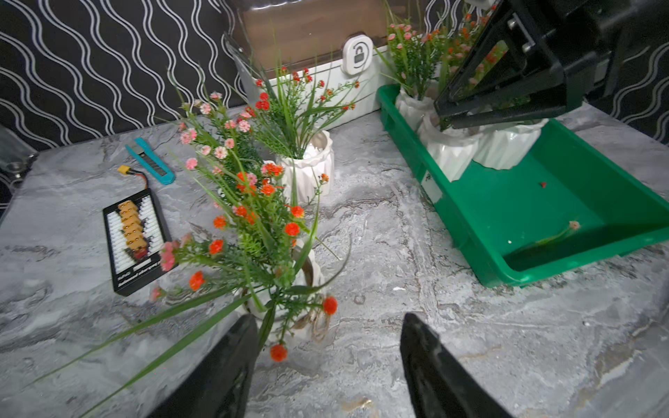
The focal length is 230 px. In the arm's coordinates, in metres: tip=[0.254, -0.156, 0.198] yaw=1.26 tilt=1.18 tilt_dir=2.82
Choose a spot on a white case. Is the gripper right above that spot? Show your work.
White case: pixel (318, 32)
Where the gripper would land: (329, 380)
Offset right in the picture ≈ -0.014 m
Offset up in the picture ≈ 0.346 m
Picture right, in the arm's axes = (cos(yaw), sin(yaw)) = (cos(1.26), sin(1.26)) = (0.306, 0.952)
Picture up, in the arm's axes = (-sin(yaw), cos(yaw)) = (-0.952, 0.306)
Move = offset right * picture right + offset up * picture up = -0.014 * (0.306, 0.952) + 0.346 * (-0.952, 0.306) = (-0.334, 0.093) m
Goal = tip + move = (0.254, -0.156) + (-0.334, 0.093) = (-0.080, -0.063) m
Distance to move = sqrt((-0.334)^2 + 0.093^2) = 0.347 m
Lined up (within 0.02 m)? 0.347 >= 0.02, so no
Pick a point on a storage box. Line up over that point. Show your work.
Storage box: pixel (459, 224)
Where the gripper would land: (329, 380)
Offset right in the picture ≈ 0.168 m
Offset up in the picture ≈ 0.147 m
Picture right, in the arm's axes = (cos(yaw), sin(yaw)) = (cos(1.26), sin(1.26)) = (0.306, 0.952)
Picture up, in the arm's axes = (-sin(yaw), cos(yaw)) = (-0.952, 0.306)
Move = offset right * picture right + offset up * picture up = 0.168 * (0.306, 0.952) + 0.147 * (-0.952, 0.306) = (-0.089, 0.205) m
Goal = tip + move = (0.254, -0.156) + (-0.089, 0.205) = (0.165, 0.049) m
Distance to move = sqrt((-0.089)^2 + 0.205^2) = 0.223 m
Already lined up (within 0.02 m)? 0.223 >= 0.02, so no
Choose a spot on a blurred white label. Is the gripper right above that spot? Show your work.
Blurred white label: pixel (430, 181)
Where the gripper would land: (329, 380)
Offset right in the picture ≈ 0.154 m
Offset up in the picture ≈ 0.225 m
Picture right, in the arm's axes = (cos(yaw), sin(yaw)) = (cos(1.26), sin(1.26)) = (0.306, 0.952)
Picture up, in the arm's axes = (-sin(yaw), cos(yaw)) = (-0.952, 0.306)
Move = offset right * picture right + offset up * picture up = 0.154 * (0.306, 0.952) + 0.225 * (-0.952, 0.306) = (-0.167, 0.215) m
Goal = tip + move = (0.254, -0.156) + (-0.167, 0.215) = (0.087, 0.059) m
Distance to move = sqrt((-0.167)^2 + 0.215^2) = 0.272 m
Lined up (within 0.02 m)? 0.272 >= 0.02, so no
